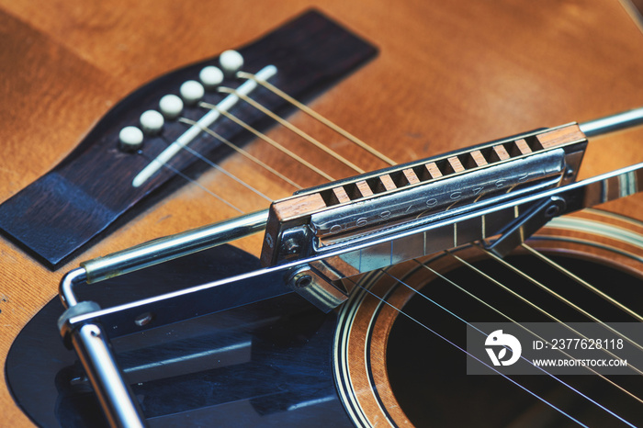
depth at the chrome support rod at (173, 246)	34 centimeters.
